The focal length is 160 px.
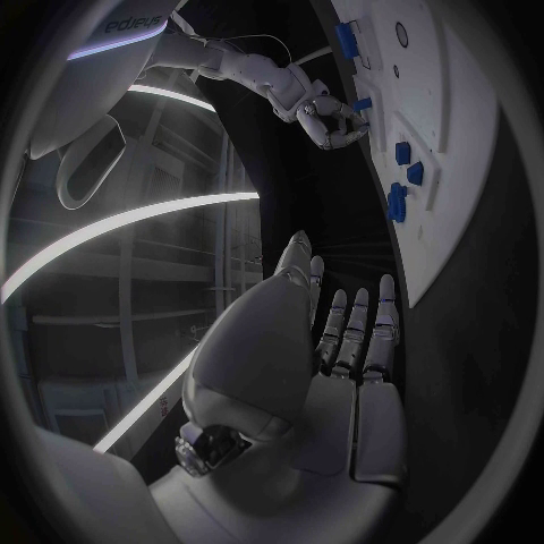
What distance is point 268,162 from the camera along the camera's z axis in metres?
1.43

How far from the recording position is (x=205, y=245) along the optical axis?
2514 millimetres

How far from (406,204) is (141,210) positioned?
172.7cm

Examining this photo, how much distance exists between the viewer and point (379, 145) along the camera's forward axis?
20.0 centimetres

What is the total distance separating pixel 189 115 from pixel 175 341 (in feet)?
11.16

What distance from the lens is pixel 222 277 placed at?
8.289 feet

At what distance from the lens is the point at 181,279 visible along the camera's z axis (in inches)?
79.58

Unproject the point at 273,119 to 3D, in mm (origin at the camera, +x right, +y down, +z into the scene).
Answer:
(2, -1063, 1087)

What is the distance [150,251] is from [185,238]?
59.4 cm

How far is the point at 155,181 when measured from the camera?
185.1cm

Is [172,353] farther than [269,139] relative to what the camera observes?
Yes

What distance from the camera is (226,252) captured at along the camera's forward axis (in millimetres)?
2523

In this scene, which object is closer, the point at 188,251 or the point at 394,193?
the point at 394,193

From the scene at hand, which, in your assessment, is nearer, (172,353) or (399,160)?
(399,160)

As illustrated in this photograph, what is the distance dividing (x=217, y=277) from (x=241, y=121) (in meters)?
1.91

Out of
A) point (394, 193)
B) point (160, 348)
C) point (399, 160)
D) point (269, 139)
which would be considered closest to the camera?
point (399, 160)

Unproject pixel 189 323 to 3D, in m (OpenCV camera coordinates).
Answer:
(-1.340, 0.668, 2.186)

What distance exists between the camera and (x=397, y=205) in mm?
188

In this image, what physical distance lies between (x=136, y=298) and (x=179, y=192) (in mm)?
1567

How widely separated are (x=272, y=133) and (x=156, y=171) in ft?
6.58

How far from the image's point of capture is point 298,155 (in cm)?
127.7

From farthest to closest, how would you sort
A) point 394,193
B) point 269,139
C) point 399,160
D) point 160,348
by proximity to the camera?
point 160,348
point 269,139
point 394,193
point 399,160

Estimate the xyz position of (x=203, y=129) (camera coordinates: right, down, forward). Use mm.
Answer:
(-1471, -2389, 2492)
